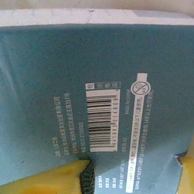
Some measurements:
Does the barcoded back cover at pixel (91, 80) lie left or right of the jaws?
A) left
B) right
A) left
